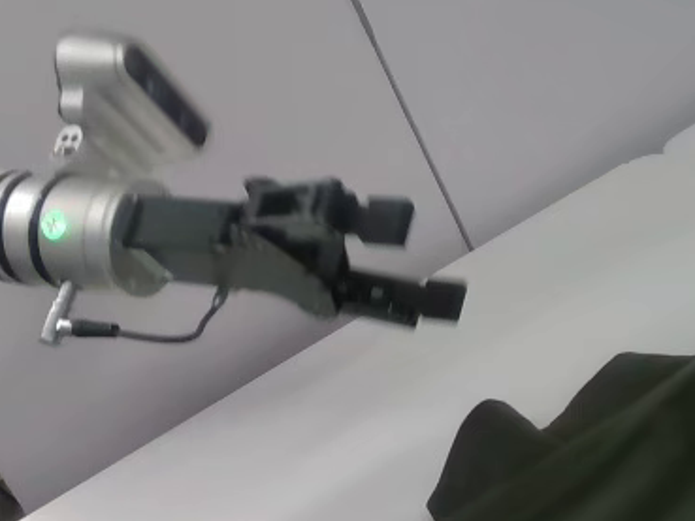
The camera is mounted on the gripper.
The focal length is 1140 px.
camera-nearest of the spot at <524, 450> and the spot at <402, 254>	spot at <524, 450>
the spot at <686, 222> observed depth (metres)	0.74
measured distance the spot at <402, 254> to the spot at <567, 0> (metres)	0.23
